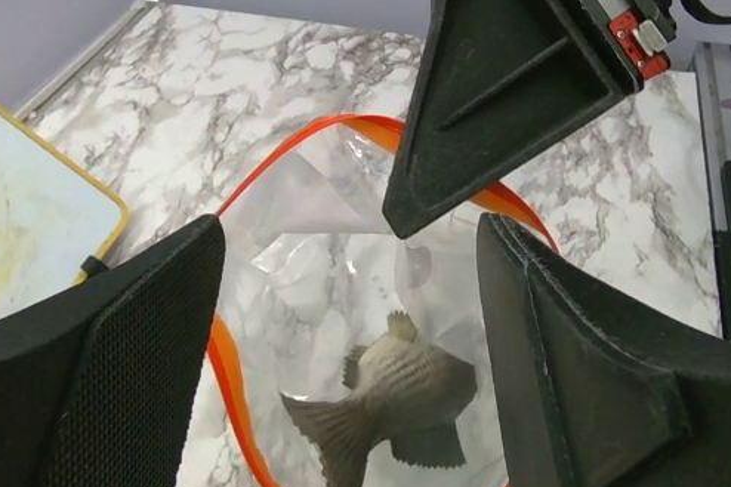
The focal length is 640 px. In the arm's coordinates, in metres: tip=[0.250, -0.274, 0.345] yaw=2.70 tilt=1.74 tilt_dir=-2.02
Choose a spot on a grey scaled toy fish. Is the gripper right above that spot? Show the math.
Grey scaled toy fish: pixel (412, 384)
Where the gripper would land: (370, 415)
Error right in the picture: about 0.014 m
Error up in the picture: about 0.006 m
Picture right, in the arm's axes = (cos(yaw), sin(yaw)) = (cos(2.70), sin(2.70)) = (-0.904, 0.427)
Picture up, in the arm's axes = (-sin(yaw), cos(yaw)) = (-0.427, -0.904)
Move = error right * picture right + error up * picture up = 0.014 * (-0.904, 0.427) + 0.006 * (-0.427, -0.904) = (-0.015, 0.001) m
Target = tip + move = (0.250, -0.274) + (-0.015, 0.001) = (0.235, -0.273) m
Length of the move = sqrt((-0.015)^2 + 0.001^2) = 0.015 m
Lined up (within 0.02 m)? 0.015 < 0.02, so yes
